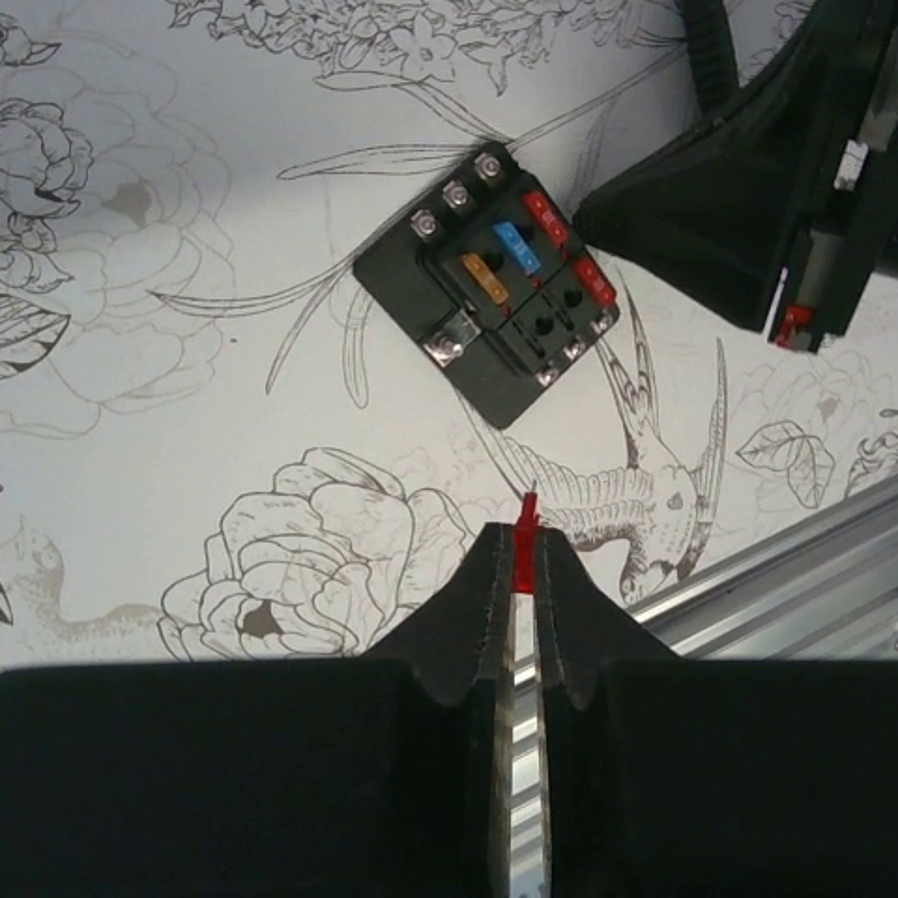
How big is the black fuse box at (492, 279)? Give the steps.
Real size ≈ 8.1 cm
Endpoints: (419, 199), (569, 364)
Apparent size = √((569 - 419)² + (364 - 199)²) = 223 px
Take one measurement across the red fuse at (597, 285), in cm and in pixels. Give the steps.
Real size ≈ 2.1 cm
Endpoints: (578, 261), (612, 303)
Apparent size = √((612 - 578)² + (303 - 261)²) = 54 px
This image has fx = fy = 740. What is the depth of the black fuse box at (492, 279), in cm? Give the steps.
Distance from the camera = focal length × real size / apparent size = 740 × 8.1 / 223 = 26.9 cm
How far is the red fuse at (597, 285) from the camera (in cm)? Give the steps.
Distance from the camera = focal length × real size / apparent size = 740 × 2.1 / 54 = 28.8 cm
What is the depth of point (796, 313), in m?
0.23
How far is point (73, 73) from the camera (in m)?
0.21
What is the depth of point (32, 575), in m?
0.24
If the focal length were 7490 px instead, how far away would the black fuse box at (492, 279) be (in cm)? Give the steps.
Distance from the camera = focal length × real size / apparent size = 7490 × 8.1 / 223 = 272.1 cm
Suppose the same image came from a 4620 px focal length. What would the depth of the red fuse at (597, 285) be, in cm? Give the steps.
Distance from the camera = focal length × real size / apparent size = 4620 × 2.1 / 54 = 179.7 cm
